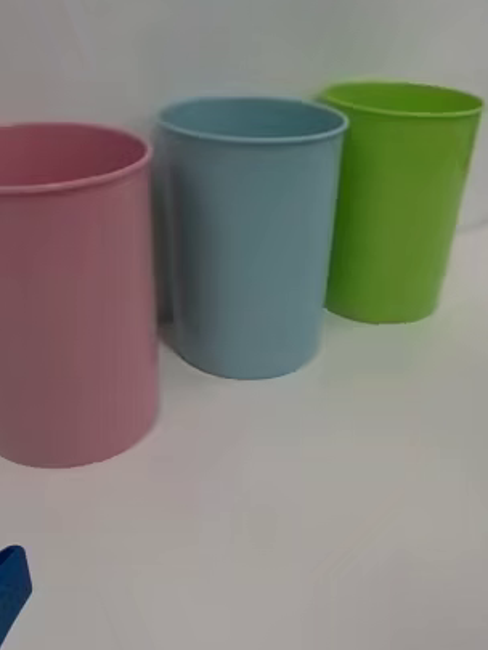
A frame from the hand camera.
> Taking depth into account, what's the distance between point (207,416) and the pink bin @ (42,291)? A rough figure will do. Use a full sentence.
The Euclidean distance from point (207,416) to the pink bin @ (42,291) measures 197 millimeters.
> If I'm looking through this camera, how far away is the pink bin @ (42,291)? A rough figure will do. Use a full sentence.
In camera coordinates, the pink bin @ (42,291) has a depth of 416 millimeters.
> How much is the distance from point (77,421) to point (472,129)? A rough figure will do. Tell me briefly.
From point (77,421) to point (472,129) it is 456 millimeters.
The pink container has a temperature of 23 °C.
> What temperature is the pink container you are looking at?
The pink container is at 23 °C.
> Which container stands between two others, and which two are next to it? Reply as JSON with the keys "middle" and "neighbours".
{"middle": "light blue container", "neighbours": ["pink container", "green container"]}
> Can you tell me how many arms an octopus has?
An octopus has eight arms.
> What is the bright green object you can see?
It is an open-topped bin or cup with a thin rim.
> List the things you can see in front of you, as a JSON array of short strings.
["pink container", "light blue container", "green container", "dark blue object at the edge", "white surface"]
